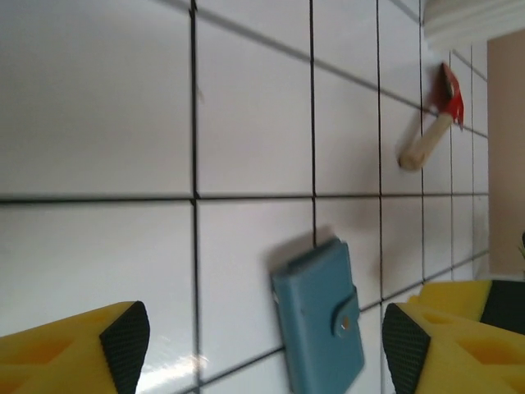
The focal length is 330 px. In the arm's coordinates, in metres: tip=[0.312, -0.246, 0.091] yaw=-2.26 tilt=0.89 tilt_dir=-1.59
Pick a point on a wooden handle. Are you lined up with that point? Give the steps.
Wooden handle: pixel (414, 156)
Going straight down, the gripper lands at: (143, 276)
Offset right in the image ~ 0.260 m
Offset up in the image ~ 0.086 m
Image right, in the arm's axes = (cos(yaw), sin(yaw)) = (cos(-2.26), sin(-2.26)) = (-0.636, -0.772)
Image up, in the arm's axes = (-sin(yaw), cos(yaw)) = (0.772, -0.636)
Move = offset right * image right + offset up * image up = 0.260 * (-0.636, -0.772) + 0.086 * (0.772, -0.636) = (-0.099, -0.255) m
Target = tip + move = (0.312, -0.246) + (-0.099, -0.255) = (0.213, -0.501) m
Length of the move = sqrt((-0.099)**2 + (-0.255)**2) = 0.274 m
Lined up (within 0.02 m)? 0.274 >= 0.02, so no
